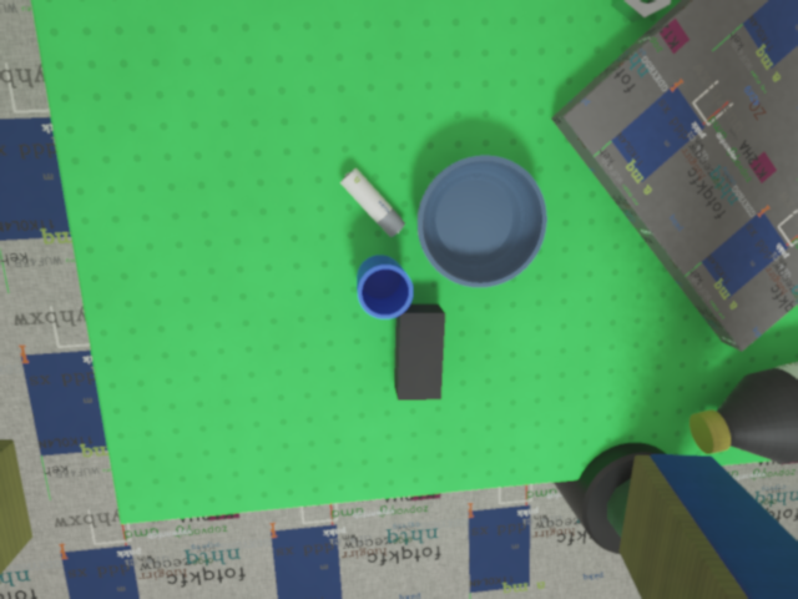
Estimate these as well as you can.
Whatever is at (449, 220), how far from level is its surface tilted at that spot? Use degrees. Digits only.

0

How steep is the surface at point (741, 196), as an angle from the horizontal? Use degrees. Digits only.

0

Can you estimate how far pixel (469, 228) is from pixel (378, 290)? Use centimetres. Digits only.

7.6

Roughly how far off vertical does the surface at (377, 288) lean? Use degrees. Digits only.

90

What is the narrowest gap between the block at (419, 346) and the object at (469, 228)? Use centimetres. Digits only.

2.3

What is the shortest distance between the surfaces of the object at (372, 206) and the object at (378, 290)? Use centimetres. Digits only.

1.4

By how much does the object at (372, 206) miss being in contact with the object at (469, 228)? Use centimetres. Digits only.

1.2

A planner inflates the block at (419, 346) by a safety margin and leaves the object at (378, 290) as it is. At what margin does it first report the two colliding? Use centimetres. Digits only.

0.5

